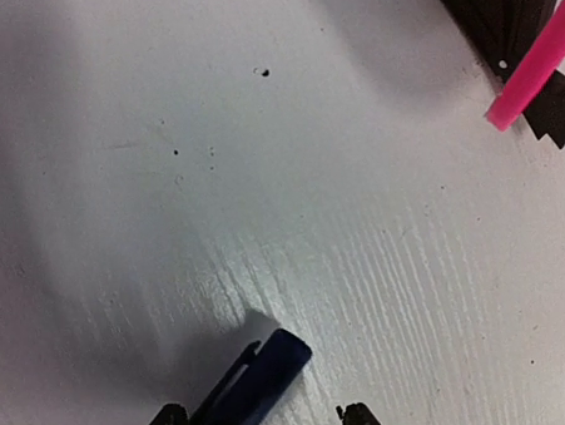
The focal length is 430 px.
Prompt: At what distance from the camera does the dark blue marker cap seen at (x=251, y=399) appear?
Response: 4.1 inches.

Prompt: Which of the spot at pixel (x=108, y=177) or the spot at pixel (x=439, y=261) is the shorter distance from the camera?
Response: The spot at pixel (x=108, y=177).

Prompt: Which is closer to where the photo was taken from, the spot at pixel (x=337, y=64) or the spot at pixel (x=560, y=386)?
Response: The spot at pixel (x=337, y=64).

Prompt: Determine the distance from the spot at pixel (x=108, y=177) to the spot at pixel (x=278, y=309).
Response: 2.2 inches.

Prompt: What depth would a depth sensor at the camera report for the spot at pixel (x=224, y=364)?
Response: 4.1 inches.

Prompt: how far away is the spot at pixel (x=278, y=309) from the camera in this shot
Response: 4.3 inches.

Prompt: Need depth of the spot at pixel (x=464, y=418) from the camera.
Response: 5.2 inches.

